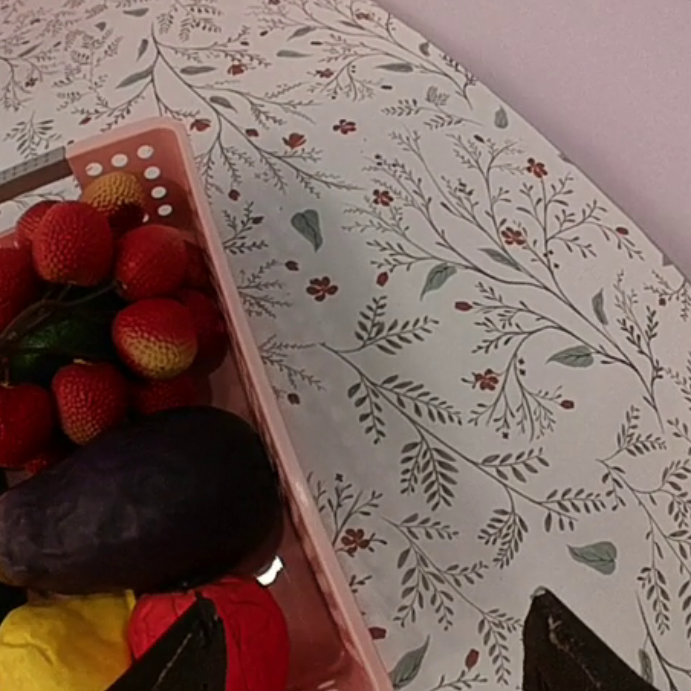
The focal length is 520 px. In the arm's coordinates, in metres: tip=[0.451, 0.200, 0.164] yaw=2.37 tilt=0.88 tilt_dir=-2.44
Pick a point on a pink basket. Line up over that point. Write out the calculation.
Pink basket: pixel (311, 595)
Where the gripper would land: (349, 604)
Error right in the picture ≈ -0.012 m
Error up in the picture ≈ 0.001 m
Picture right, in the arm's axes = (cos(yaw), sin(yaw)) = (cos(2.37), sin(2.37)) = (-0.717, 0.697)
Picture up, in the arm's axes = (-sin(yaw), cos(yaw)) = (-0.697, -0.717)
Move = error right · picture right + error up · picture up = -0.012 · (-0.717, 0.697) + 0.001 · (-0.697, -0.717) = (0.008, -0.009) m
Target = tip + move = (0.451, 0.200) + (0.008, -0.009) = (0.459, 0.191) m
Length of the move = √(0.008² + (-0.009)²) = 0.012 m
Already lined up (within 0.02 m)? 0.012 < 0.02, so yes
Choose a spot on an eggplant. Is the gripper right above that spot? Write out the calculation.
Eggplant: pixel (168, 503)
Where the gripper would land: (349, 604)
Error right in the picture ≈ -0.065 m
Error up in the picture ≈ 0.034 m
Picture right, in the arm's axes = (cos(yaw), sin(yaw)) = (cos(2.37), sin(2.37)) = (-0.717, 0.697)
Picture up, in the arm's axes = (-sin(yaw), cos(yaw)) = (-0.697, -0.717)
Move = error right · picture right + error up · picture up = -0.065 · (-0.717, 0.697) + 0.034 · (-0.697, -0.717) = (0.023, -0.070) m
Target = tip + move = (0.451, 0.200) + (0.023, -0.070) = (0.474, 0.130) m
Length of the move = √(0.023² + (-0.070)²) = 0.074 m
Lined up (within 0.02 m)? 0.074 ≥ 0.02, so no
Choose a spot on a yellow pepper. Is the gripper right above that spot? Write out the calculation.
Yellow pepper: pixel (60, 652)
Where the gripper would land: (349, 604)
Error right in the picture ≈ -0.110 m
Error up in the picture ≈ -0.029 m
Picture right, in the arm's axes = (cos(yaw), sin(yaw)) = (cos(2.37), sin(2.37)) = (-0.717, 0.697)
Picture up, in the arm's axes = (-sin(yaw), cos(yaw)) = (-0.697, -0.717)
Move = error right · picture right + error up · picture up = -0.110 · (-0.717, 0.697) + (-0.029) · (-0.697, -0.717) = (0.099, -0.056) m
Target = tip + move = (0.451, 0.200) + (0.099, -0.056) = (0.550, 0.144) m
Length of the move = √(0.099² + (-0.056)²) = 0.114 m
Lined up (within 0.02 m)? 0.114 ≥ 0.02, so no
